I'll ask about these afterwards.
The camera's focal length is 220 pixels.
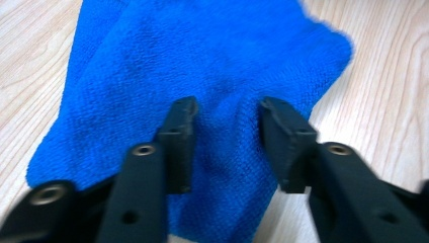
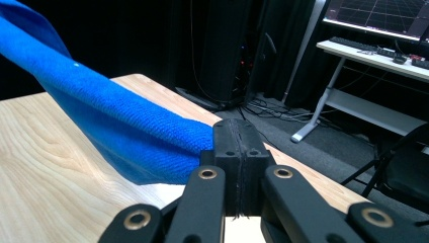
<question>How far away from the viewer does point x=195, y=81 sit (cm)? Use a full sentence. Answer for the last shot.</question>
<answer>The distance from the camera to point x=195, y=81 is 190.1 centimeters.</answer>
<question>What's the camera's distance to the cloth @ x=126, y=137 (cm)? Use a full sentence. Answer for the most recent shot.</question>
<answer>Seen from the camera, the cloth @ x=126, y=137 lies at a depth of 14.1 centimeters.</answer>
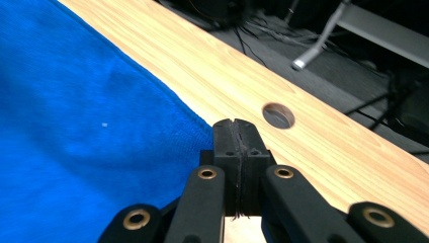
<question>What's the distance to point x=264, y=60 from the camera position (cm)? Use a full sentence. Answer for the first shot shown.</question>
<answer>The distance between the camera and point x=264, y=60 comes out to 12.5 centimeters.</answer>
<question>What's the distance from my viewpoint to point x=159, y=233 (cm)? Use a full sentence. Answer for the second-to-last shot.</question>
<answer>The distance between the camera and point x=159, y=233 comes out to 5.4 centimeters.</answer>
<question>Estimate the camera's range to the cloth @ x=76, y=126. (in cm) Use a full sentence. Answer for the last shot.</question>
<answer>In camera coordinates, the cloth @ x=76, y=126 has a depth of 20.0 centimeters.</answer>
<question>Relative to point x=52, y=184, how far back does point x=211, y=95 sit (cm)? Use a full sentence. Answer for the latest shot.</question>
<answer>The additional distance from the camera to point x=211, y=95, beyond point x=52, y=184, is 11.6 centimeters.</answer>
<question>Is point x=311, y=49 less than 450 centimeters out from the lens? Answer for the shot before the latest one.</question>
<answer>yes</answer>
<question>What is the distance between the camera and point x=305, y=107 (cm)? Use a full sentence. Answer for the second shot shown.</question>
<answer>The camera sees point x=305, y=107 at a depth of 218.1 centimeters.</answer>
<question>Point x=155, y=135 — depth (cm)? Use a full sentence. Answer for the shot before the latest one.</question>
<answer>The estimated depth of point x=155, y=135 from the camera is 12.5 centimeters.</answer>
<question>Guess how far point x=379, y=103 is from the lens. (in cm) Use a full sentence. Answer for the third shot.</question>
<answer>By my estimate, point x=379, y=103 is 149.0 centimeters from the camera.</answer>
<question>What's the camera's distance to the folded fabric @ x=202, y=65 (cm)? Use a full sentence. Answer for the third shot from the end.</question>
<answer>By my estimate, the folded fabric @ x=202, y=65 is 12.2 centimeters from the camera.</answer>
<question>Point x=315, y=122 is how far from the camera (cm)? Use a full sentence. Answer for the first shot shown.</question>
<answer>The estimated depth of point x=315, y=122 from the camera is 12.1 centimeters.</answer>
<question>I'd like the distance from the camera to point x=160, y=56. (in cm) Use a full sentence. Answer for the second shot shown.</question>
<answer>The depth of point x=160, y=56 is 177.0 centimeters.</answer>
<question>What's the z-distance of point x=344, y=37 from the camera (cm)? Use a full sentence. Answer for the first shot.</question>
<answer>The distance from the camera to point x=344, y=37 is 12.0 centimeters.</answer>
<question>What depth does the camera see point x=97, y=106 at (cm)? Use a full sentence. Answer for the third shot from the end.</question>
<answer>Point x=97, y=106 lies at roughly 9.9 centimeters from the camera.</answer>
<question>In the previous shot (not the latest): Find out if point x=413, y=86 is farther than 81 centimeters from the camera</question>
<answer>yes</answer>
